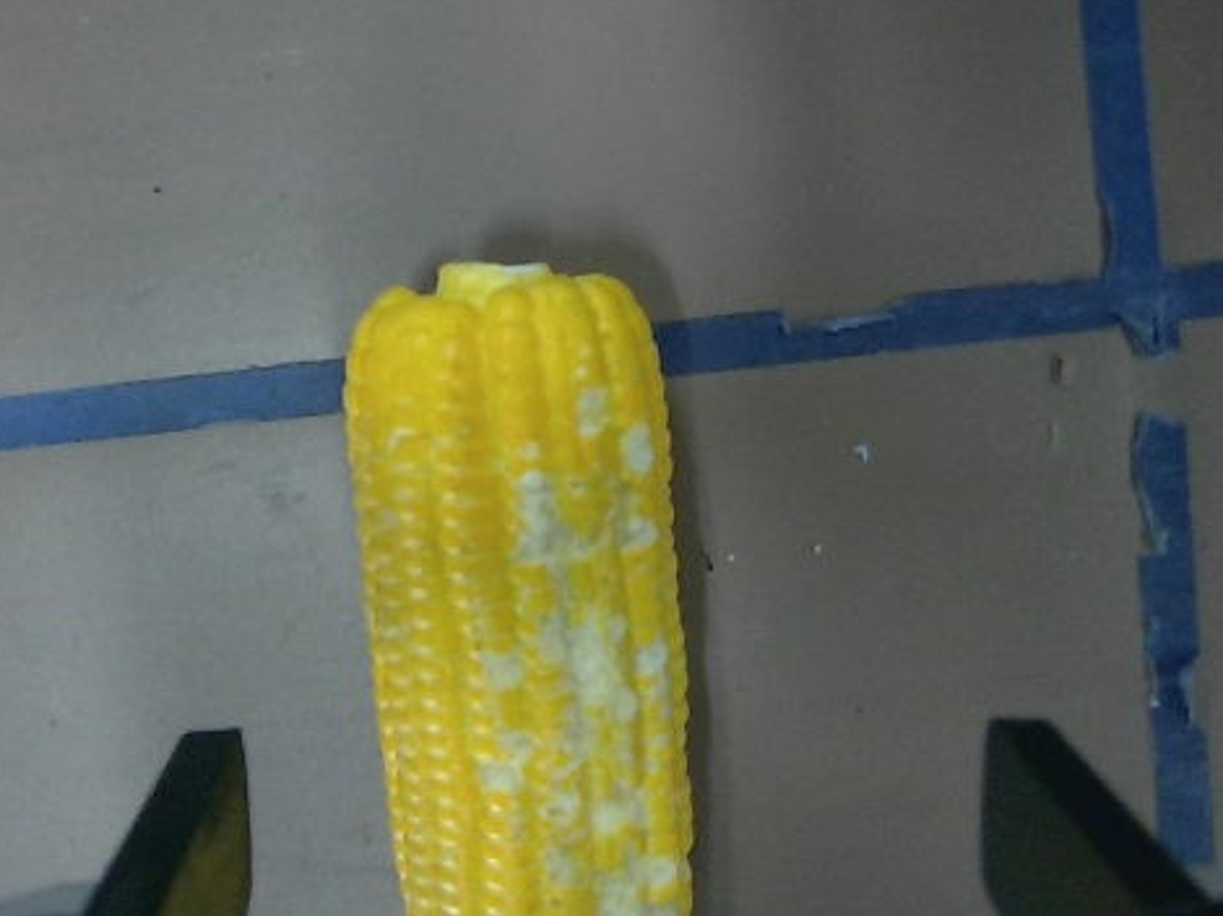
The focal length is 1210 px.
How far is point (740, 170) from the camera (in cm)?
21.5
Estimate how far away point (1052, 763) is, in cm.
13.2
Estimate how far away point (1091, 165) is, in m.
0.211
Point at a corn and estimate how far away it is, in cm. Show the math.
Position in the image: (500, 396)
Edges: (368, 616), (674, 594)
Span in the image = √((674 - 368)² + (616 - 594)²) = 307 px
Actual span ≈ 4.8 cm
Depth = focal length · actual span / span in the image = 1210 · 4.8 / 307 = 18.9 cm
